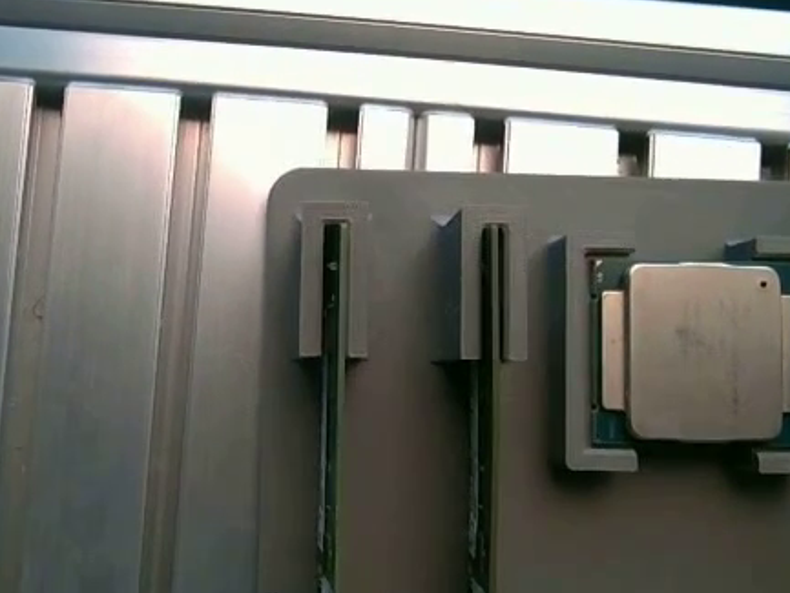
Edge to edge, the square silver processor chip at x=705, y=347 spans 38 mm.
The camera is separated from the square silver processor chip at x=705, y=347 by 171 mm.
